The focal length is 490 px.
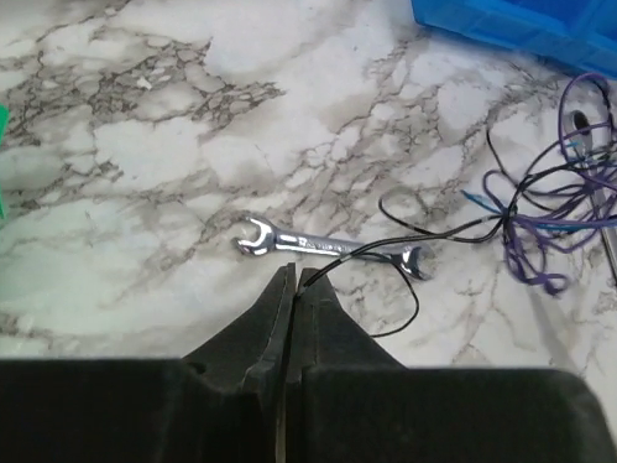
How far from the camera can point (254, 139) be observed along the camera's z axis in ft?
1.010

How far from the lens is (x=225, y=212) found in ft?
0.946

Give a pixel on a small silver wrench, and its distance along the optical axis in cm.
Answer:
(333,248), 31.5 cm

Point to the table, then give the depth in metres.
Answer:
(172, 140), 0.283 metres

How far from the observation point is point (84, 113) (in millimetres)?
263

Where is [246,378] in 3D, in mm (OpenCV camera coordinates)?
(-9, 21, 69)

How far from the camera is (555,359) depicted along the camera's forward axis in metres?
0.395

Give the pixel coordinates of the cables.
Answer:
(506, 217)

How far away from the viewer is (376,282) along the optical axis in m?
0.328

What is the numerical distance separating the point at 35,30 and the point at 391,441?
11.87 inches

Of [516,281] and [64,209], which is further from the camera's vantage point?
[516,281]

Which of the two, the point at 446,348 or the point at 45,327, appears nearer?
the point at 45,327

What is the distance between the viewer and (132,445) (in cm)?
3.2

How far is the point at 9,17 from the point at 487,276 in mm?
357

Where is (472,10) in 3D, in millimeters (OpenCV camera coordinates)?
(127, -171, 365)

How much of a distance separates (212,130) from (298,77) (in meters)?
0.080

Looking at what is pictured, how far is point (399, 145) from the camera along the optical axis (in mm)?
367

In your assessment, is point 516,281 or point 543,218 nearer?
point 516,281

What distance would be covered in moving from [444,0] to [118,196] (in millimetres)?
280

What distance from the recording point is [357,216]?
1.091ft
